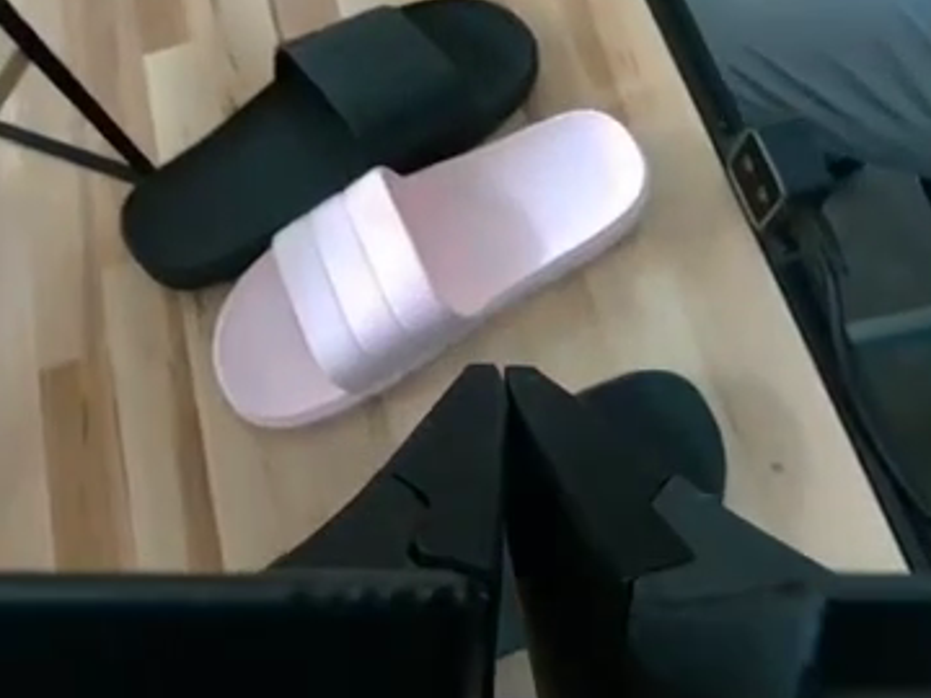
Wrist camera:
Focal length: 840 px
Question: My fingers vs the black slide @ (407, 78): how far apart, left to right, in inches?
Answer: 1.1 in left

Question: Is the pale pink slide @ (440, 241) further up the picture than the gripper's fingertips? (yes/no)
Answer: yes

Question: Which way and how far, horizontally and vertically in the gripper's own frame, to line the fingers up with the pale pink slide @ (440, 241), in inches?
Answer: 0.4 in left, then 3.5 in down

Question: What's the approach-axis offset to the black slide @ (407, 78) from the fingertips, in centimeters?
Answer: 36.1 cm

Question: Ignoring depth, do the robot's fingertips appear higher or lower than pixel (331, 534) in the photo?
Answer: higher

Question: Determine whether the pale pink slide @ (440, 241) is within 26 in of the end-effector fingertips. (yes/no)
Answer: yes

